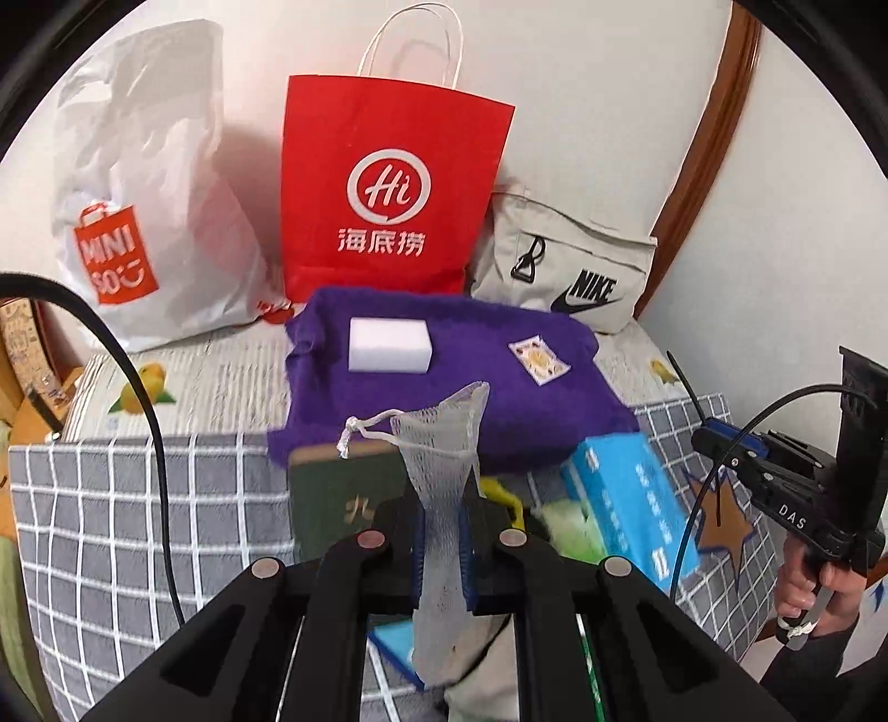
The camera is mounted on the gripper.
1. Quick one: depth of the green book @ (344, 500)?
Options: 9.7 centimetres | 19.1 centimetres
19.1 centimetres
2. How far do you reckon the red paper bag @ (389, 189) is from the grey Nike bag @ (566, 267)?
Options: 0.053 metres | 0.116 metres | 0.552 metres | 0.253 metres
0.253 metres
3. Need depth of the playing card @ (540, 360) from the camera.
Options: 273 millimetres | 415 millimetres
415 millimetres
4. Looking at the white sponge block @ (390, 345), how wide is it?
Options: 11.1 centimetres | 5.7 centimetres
5.7 centimetres
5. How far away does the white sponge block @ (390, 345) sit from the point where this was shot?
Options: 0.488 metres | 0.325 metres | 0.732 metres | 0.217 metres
0.325 metres
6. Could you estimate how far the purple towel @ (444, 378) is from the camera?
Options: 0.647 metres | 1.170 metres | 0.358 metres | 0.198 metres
0.358 metres
